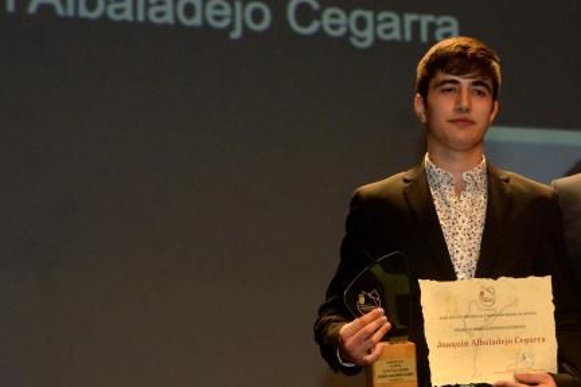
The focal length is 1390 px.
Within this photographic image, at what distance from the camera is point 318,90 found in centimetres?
407

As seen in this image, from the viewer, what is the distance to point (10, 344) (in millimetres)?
3757

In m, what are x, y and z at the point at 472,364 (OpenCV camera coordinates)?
(0.32, 0.30, 2.45)

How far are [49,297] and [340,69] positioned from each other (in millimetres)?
1078

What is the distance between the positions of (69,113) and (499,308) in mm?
1782

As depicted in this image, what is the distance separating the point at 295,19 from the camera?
4090 mm

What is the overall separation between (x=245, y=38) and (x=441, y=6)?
24.2 inches

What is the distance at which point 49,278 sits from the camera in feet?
12.5

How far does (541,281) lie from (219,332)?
156 centimetres

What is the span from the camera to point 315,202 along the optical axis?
13.2ft

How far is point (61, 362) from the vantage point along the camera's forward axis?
3.78 meters

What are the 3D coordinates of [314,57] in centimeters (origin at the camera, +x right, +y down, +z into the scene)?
(7, -40, 408)

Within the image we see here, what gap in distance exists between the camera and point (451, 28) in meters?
4.18

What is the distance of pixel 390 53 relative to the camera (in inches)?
163

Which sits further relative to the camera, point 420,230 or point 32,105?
point 32,105

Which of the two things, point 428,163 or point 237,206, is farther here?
point 237,206

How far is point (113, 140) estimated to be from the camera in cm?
391

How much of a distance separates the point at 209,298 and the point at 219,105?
56cm

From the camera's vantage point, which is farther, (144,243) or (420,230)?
(144,243)

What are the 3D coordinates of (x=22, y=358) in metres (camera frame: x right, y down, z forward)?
(-0.72, 0.44, 3.76)

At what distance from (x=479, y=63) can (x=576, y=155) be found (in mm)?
1652
